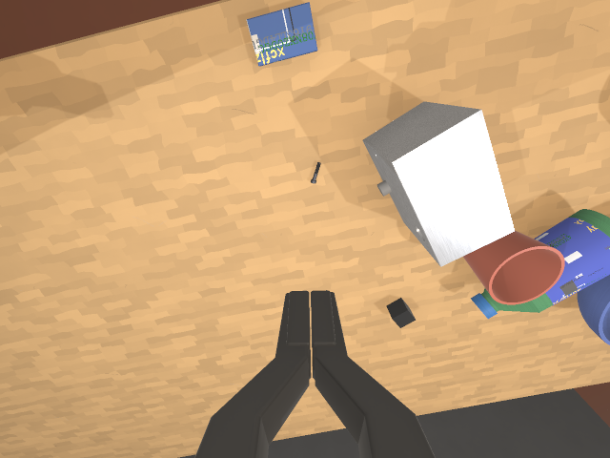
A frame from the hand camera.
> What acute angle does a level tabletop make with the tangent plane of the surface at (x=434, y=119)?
90°
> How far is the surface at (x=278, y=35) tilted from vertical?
90°
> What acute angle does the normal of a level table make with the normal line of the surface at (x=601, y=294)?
84°
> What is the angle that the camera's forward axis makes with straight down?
29°
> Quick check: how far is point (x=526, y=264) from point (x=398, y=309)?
0.152m
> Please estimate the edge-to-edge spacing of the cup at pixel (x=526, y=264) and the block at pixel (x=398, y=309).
0.095m
